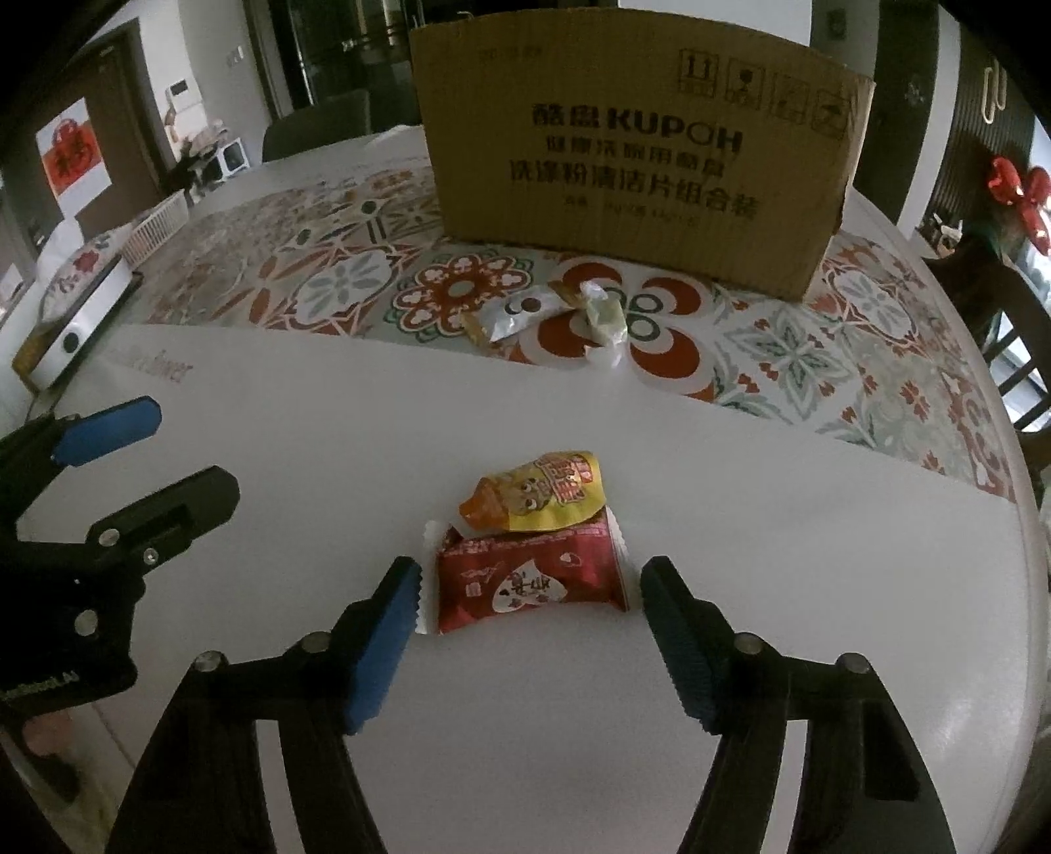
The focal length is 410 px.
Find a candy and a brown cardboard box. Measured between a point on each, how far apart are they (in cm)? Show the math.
Candy: pixel (556, 491), depth ≈ 11.8 cm
Brown cardboard box: pixel (665, 140), depth ≈ 14.1 cm
Difference across the image ≈ 16.8 cm
Depth difference = 14.1 − 11.8 = 2.3 cm
Distance = √(difference across the image² + depth difference²) = √(16.8² + 2.3²) = 17.0 cm
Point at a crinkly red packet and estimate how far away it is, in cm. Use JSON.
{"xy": [487, 576], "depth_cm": 10.8}
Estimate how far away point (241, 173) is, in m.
0.682
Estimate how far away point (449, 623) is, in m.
0.108
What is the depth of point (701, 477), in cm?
13.9
